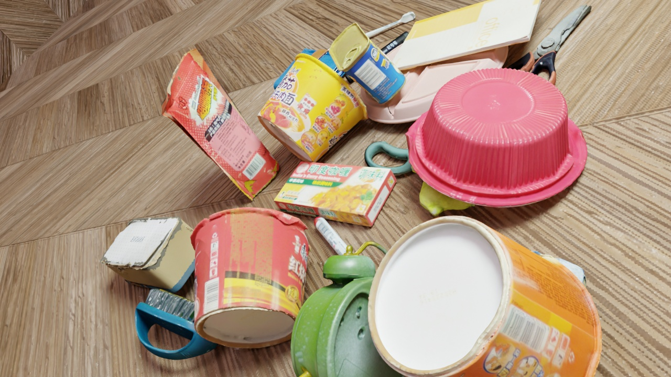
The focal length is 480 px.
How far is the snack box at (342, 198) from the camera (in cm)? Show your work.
Endpoints: (286, 182), (386, 199)
Real size ≈ 13.5 cm
Size in the image = √((386 - 286)² + (199 - 182)²) = 101 px
Distance = focal length × real size / size in the image = 480 × 13.5 / 101 = 64.2 cm
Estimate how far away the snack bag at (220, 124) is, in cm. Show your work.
Endpoints: (173, 72), (259, 192)
Real size ≈ 21.5 cm
Size in the image = √((259 - 173)² + (192 - 72)²) = 148 px
Distance = focal length × real size / size in the image = 480 × 21.5 / 148 = 69.7 cm
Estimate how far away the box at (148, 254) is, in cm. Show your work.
Endpoints: (102, 258), (194, 258)
Real size ≈ 12.9 cm
Size in the image = 194 - 102 = 92 px
Distance = focal length × real size / size in the image = 480 × 12.9 / 92 = 67.3 cm
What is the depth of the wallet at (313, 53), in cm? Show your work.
Endpoints: (273, 86), (345, 74)
Real size ≈ 13.4 cm
Size in the image = √((345 - 273)² + (86 - 74)²) = 73 px
Distance = focal length × real size / size in the image = 480 × 13.4 / 73 = 88.1 cm
